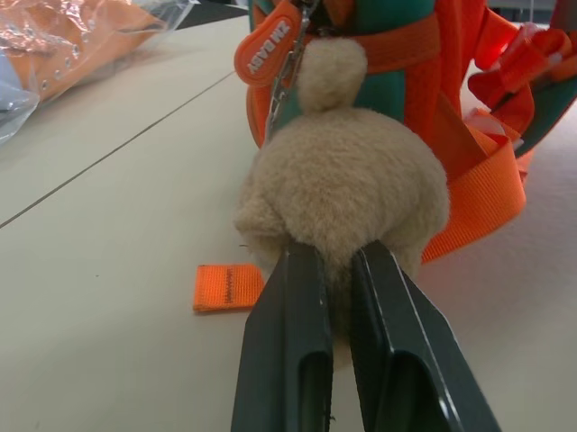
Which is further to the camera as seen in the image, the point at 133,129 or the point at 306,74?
the point at 133,129

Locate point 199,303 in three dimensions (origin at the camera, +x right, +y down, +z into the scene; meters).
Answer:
(-0.036, 0.035, 0.144)

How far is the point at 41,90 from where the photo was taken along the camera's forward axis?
28.8 centimetres

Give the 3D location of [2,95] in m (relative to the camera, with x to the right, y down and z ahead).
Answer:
(-0.224, -0.096, 0.275)

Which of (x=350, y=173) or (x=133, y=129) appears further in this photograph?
(x=133, y=129)

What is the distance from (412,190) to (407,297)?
0.100 feet

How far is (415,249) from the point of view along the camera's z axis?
9.3 centimetres

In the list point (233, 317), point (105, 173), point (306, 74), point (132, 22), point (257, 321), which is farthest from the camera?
point (132, 22)

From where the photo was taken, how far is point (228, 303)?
0.471 feet

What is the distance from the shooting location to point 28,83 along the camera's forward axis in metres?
0.281

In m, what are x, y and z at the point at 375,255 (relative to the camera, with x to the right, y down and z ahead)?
(0.019, 0.008, 0.077)

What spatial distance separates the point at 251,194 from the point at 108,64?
337 mm

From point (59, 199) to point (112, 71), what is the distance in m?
0.213

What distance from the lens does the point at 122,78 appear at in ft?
1.260

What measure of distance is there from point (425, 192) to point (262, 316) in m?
0.051

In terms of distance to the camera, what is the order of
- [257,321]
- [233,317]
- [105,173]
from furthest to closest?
1. [105,173]
2. [233,317]
3. [257,321]

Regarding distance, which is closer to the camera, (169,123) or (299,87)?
(299,87)

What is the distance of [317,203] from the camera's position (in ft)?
0.272

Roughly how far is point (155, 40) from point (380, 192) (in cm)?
41.8

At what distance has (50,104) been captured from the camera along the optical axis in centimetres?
33.4

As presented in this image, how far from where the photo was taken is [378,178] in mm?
84

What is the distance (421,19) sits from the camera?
0.350 ft
